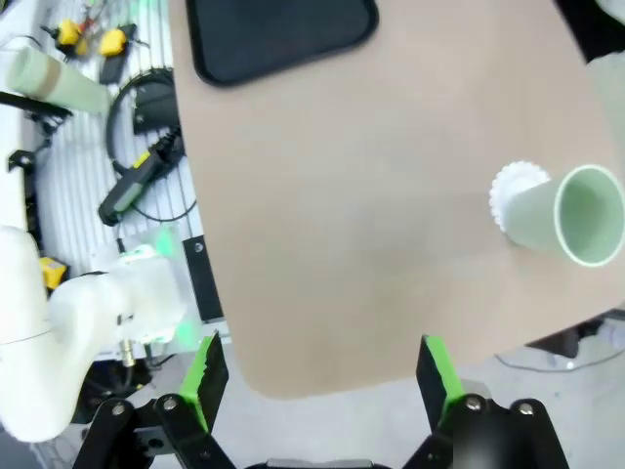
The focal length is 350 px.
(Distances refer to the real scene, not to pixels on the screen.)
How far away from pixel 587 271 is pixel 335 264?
34.9 cm

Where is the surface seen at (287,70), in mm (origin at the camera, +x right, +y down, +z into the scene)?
(-36, -232, 428)

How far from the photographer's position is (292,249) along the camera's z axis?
17.25 inches

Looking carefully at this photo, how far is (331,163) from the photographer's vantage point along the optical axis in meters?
0.426

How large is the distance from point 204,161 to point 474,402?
44.0 centimetres

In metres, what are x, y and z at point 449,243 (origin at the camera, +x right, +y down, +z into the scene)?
(0.163, -0.003, 0.408)

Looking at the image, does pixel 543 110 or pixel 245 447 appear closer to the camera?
pixel 543 110

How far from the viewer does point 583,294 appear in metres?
0.379

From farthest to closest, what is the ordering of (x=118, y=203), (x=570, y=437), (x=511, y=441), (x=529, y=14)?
(x=570, y=437) → (x=118, y=203) → (x=529, y=14) → (x=511, y=441)

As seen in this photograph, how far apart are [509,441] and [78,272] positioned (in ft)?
2.711

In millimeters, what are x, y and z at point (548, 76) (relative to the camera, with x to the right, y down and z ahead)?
(321, -233, 371)

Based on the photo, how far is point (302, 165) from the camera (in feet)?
1.415

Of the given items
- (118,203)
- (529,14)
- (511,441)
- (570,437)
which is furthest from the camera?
(570,437)

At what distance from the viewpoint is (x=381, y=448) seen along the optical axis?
1416 mm

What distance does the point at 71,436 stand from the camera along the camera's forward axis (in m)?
1.606

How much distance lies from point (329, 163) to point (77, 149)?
0.615 metres

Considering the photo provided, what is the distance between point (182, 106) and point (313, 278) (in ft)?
1.000

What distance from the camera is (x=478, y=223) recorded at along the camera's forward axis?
0.401m

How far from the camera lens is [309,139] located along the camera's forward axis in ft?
1.406

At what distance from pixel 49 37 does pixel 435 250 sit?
43.87 inches

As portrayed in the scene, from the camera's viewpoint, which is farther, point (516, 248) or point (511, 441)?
point (516, 248)

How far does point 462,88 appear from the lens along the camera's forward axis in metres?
0.394
